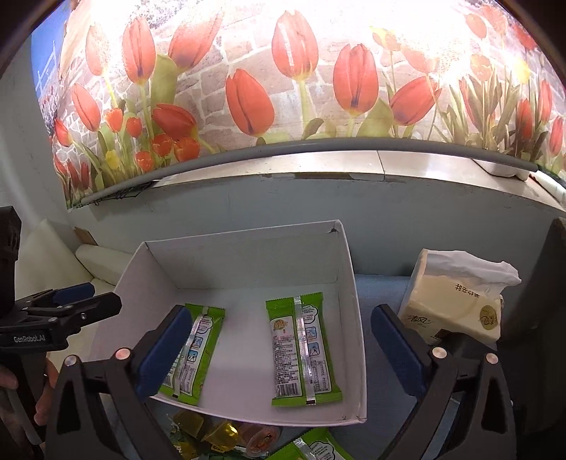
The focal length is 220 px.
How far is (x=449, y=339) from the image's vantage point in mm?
169

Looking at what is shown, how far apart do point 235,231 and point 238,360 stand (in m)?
0.168

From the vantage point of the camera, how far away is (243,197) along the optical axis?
1.287ft

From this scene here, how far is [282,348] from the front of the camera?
24.5 cm

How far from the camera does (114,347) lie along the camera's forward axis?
0.198 m

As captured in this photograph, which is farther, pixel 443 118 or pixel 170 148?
pixel 170 148

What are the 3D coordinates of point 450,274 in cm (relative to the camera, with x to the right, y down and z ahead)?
(16.9, 2.9, 16.4)

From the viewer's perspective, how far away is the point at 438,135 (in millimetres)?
218

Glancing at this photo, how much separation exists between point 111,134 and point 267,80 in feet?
1.092

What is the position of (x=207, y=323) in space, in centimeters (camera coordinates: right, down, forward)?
(-10.3, 11.4, 28.8)

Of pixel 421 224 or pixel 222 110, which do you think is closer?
pixel 222 110

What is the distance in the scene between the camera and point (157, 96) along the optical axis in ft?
0.800

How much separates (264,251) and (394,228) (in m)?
0.229

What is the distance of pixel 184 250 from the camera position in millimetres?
292

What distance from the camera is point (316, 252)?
10.79 inches

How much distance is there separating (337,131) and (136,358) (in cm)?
30.8

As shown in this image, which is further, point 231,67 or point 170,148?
point 170,148

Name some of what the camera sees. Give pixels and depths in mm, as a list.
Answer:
- tissue pack (456, 300): 171 mm
